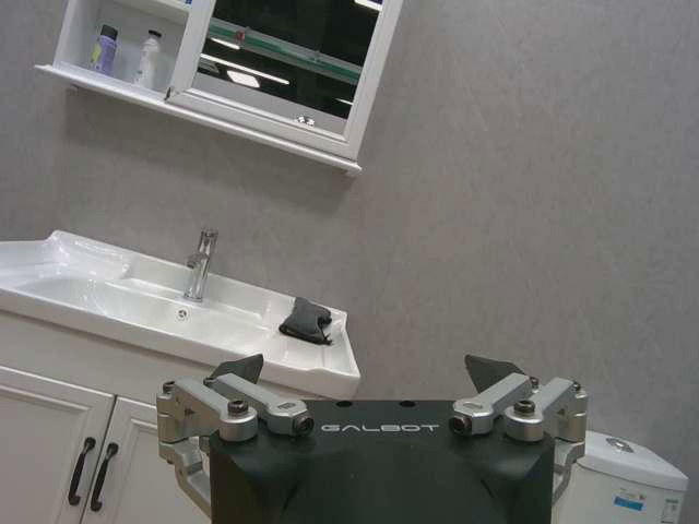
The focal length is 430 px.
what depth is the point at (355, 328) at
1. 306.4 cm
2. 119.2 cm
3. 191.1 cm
2
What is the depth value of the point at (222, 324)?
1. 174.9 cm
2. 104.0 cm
2
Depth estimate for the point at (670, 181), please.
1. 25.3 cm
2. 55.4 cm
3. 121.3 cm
3
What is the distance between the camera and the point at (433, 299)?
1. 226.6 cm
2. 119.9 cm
2
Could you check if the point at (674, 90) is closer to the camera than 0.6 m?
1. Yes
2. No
2
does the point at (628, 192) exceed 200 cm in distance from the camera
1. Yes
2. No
2
